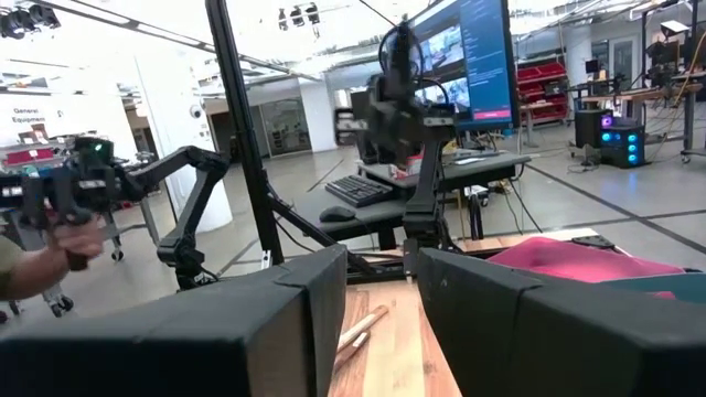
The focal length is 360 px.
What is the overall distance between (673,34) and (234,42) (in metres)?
5.37

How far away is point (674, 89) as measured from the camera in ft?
13.24

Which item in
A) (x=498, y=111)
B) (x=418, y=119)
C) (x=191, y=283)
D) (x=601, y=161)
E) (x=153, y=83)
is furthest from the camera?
(x=601, y=161)

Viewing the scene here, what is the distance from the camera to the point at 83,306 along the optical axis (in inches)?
119.06

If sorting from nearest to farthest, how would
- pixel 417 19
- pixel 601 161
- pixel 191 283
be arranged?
1. pixel 191 283
2. pixel 417 19
3. pixel 601 161

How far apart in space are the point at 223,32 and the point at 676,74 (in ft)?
17.06

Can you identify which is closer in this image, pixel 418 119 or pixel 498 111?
pixel 418 119

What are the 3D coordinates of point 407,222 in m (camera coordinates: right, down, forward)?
(0.117, 0.048, 0.778)

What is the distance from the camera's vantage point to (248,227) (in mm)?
4501

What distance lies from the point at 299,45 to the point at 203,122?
1.95 meters

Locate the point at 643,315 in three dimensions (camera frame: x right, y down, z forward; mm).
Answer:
(35, 14, 43)

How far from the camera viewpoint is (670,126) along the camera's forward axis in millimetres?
4503

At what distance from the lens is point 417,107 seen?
51.9cm

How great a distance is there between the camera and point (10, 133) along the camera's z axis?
4.24 metres

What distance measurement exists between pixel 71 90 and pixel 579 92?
22.487ft

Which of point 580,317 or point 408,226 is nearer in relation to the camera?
point 580,317

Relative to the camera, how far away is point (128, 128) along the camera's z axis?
15.627ft

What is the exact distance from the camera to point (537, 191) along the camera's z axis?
4.04 m

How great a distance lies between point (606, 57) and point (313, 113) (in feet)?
13.61

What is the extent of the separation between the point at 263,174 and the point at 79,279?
12.994 feet

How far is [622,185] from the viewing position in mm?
3730

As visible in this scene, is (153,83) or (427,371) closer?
(427,371)

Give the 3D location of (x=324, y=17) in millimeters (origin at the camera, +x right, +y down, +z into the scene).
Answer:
(-411, -2622, 5084)
